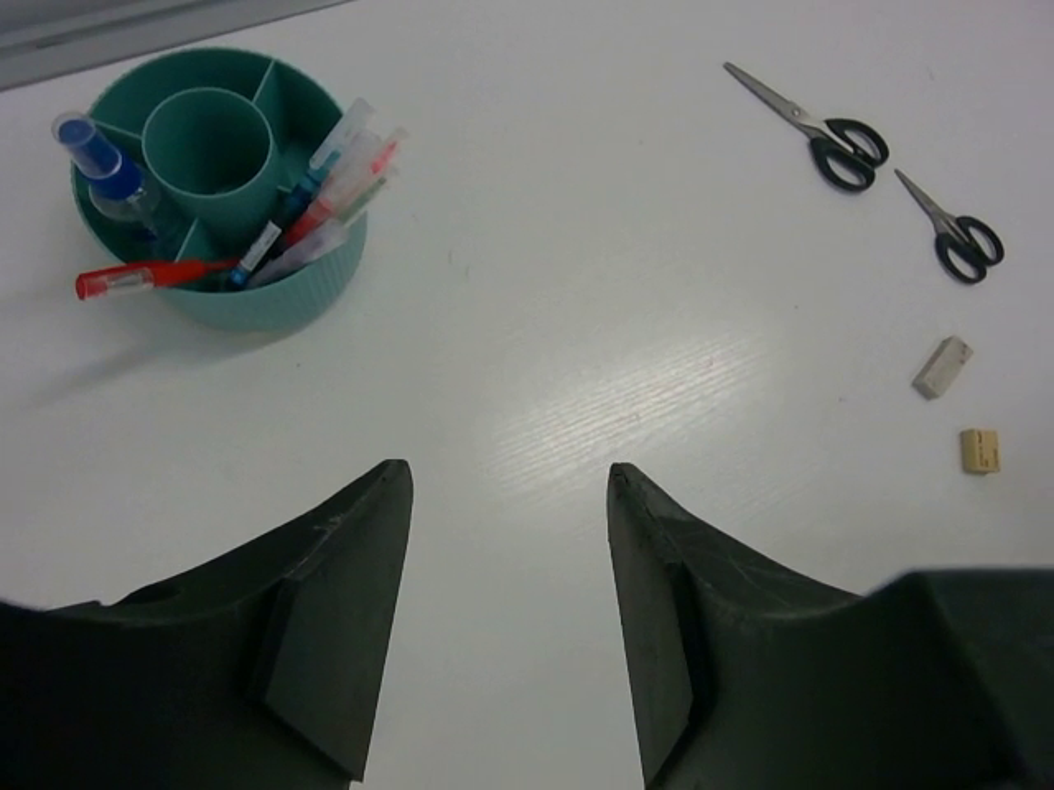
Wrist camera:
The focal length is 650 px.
Q: Of the two, the scissors near (835,139) and the red pen near (144,275), which one is farther back?
A: The scissors.
